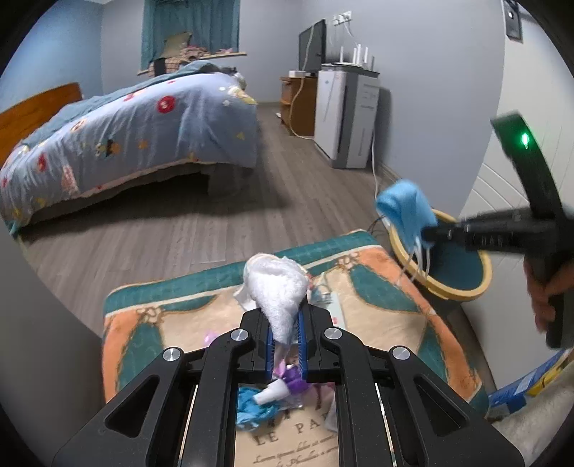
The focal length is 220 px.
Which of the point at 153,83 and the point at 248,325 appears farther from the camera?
the point at 153,83

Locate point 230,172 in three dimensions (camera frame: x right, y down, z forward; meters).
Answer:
(-0.240, -0.269, 0.874)

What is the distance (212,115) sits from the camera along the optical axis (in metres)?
0.67

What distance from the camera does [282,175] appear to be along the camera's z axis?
3.630 ft

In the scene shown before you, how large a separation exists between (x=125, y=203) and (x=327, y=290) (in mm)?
1084

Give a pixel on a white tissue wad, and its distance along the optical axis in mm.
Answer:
[278, 284], 113 mm

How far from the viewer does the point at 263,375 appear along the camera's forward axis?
0.218 feet

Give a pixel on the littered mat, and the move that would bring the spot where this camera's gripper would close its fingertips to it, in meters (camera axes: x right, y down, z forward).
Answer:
[377,287], offset (0.141, 0.045, 0.193)

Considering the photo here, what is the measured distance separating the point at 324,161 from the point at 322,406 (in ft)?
4.19

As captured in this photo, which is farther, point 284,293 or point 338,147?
point 338,147

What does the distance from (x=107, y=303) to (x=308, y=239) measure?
2.068 ft

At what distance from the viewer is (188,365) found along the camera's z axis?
64mm

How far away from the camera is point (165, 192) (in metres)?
0.96

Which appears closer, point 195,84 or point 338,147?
point 195,84

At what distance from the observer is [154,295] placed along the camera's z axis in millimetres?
290

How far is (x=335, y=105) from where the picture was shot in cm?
101.0

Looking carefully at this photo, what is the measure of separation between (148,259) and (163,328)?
500 mm

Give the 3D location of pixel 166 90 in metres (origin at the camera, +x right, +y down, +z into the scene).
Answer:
(-0.477, -0.577, 0.631)

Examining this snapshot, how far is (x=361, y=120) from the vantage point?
3.381ft
